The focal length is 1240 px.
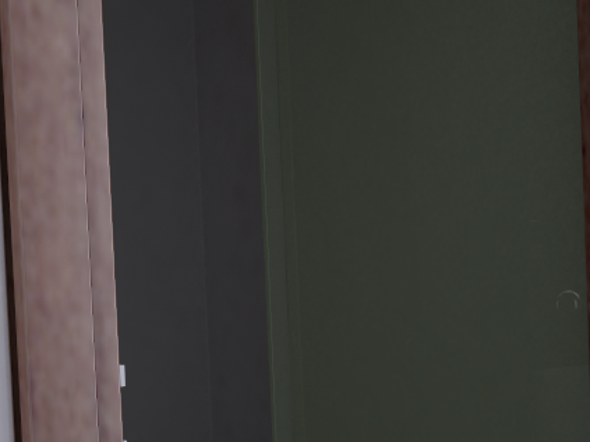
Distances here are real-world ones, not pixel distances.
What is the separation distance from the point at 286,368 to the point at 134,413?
194 cm

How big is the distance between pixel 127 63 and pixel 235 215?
61 cm

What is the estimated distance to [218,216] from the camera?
162 inches

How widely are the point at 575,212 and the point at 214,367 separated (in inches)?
103

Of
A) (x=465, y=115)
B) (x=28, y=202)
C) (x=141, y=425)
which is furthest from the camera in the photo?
(x=141, y=425)

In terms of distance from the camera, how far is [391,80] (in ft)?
6.38

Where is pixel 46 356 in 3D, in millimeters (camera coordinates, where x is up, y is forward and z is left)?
(-101, 908, 185)

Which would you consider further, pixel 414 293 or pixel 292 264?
pixel 292 264

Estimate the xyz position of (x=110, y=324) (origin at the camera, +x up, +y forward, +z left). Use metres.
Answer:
(-0.08, 0.95, 0.14)

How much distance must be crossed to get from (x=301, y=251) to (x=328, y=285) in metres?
0.09

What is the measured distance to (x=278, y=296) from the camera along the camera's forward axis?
216 centimetres

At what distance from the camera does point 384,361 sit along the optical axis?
196 centimetres

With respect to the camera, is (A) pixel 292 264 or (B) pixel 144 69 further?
(B) pixel 144 69

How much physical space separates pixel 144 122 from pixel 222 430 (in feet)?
3.48

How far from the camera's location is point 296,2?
2.13 meters

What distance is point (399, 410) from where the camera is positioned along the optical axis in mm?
1934

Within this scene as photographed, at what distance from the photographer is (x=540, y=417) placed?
1.71 m

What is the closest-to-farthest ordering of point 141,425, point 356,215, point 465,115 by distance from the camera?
1. point 465,115
2. point 356,215
3. point 141,425

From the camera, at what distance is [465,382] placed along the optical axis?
1822 mm

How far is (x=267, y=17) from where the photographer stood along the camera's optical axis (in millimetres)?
2179

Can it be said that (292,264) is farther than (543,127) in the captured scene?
Yes

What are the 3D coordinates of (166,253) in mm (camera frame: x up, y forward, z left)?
(-106, 4110, 427)

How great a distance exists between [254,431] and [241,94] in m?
1.08
